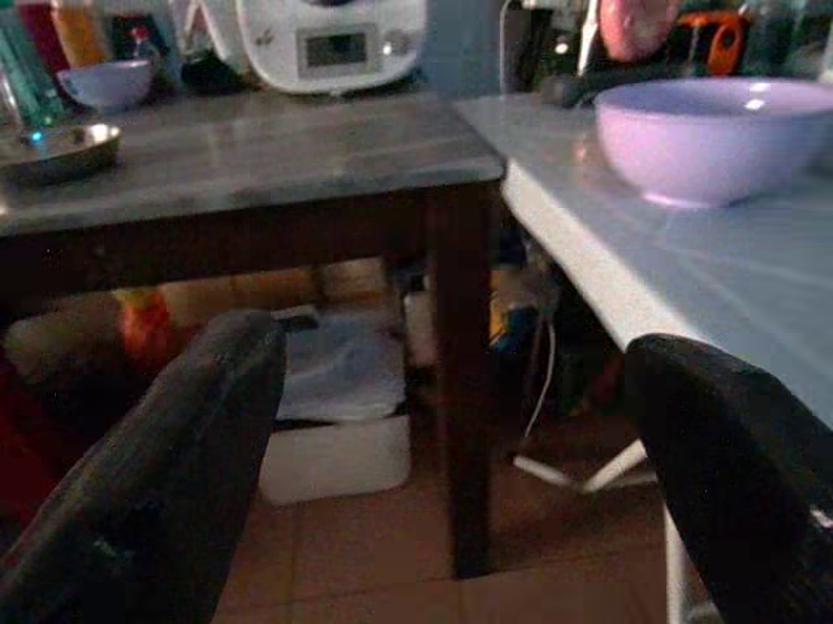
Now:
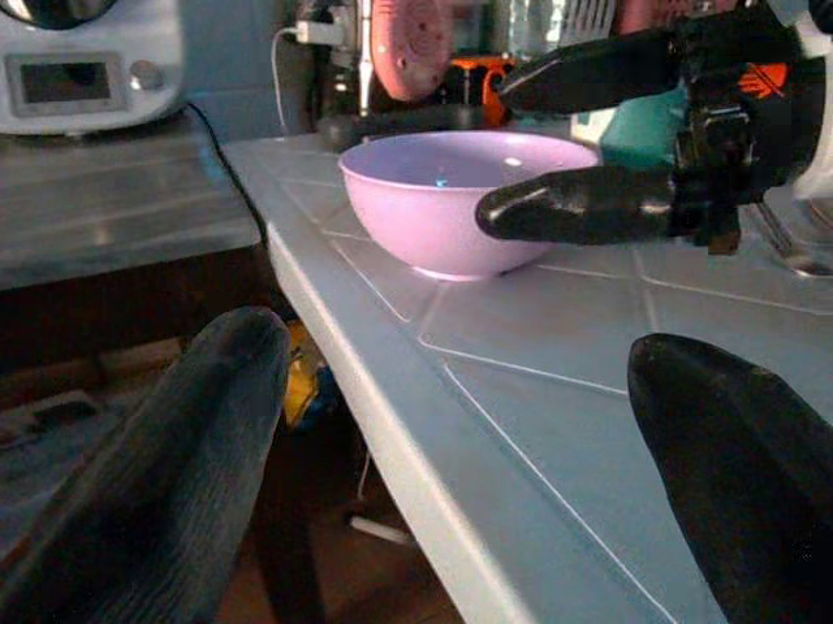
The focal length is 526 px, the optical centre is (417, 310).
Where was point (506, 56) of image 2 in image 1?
[743, 11]
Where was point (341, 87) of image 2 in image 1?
[562, 49]
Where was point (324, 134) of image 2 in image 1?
[547, 91]
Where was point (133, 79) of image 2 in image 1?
[386, 46]
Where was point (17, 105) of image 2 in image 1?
[301, 70]
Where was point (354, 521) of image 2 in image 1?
[517, 460]
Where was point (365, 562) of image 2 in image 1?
[526, 496]
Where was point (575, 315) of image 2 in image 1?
[803, 237]
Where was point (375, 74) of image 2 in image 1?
[599, 34]
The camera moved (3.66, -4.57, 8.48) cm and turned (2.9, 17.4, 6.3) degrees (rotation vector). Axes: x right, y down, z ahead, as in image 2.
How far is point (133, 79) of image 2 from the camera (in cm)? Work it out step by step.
Match in image 1: (386, 46)
Lens distortion: small
Without the rotation = (386, 46) rotated by (-2.9, -17.4, -6.3) degrees = (191, 75)
Shift in x = 191 − 133 = 58 px
Pixels from centre = 191 − 417 = -226 px
Depth = (focal length × move right − pixels from centre × move ahead) ÷ shift = (526 × 3.66 − (-226) × 8.48) ÷ 58 = (1925.16 − (-1916.48)) ÷ 58 = 3841.64 ÷ 58 = 66.2 cm
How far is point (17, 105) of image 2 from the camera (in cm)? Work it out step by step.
Match in image 1: (301, 70)
Lens distortion: small
Without the rotation = (301, 70) rotated by (-2.9, -17.4, -6.3) degrees = (92, 97)
Shift in x = 92 − 17 = 75 px
Pixels from centre = 92 − 417 = -325 px
Depth = (focal length × move right − pixels from centre × move ahead) ÷ shift = (526 × 3.66 − (-325) × 8.48) ÷ 75 = (1925.16 − (-2756)) ÷ 75 = 4681.16 ÷ 75 = 62.4 cm
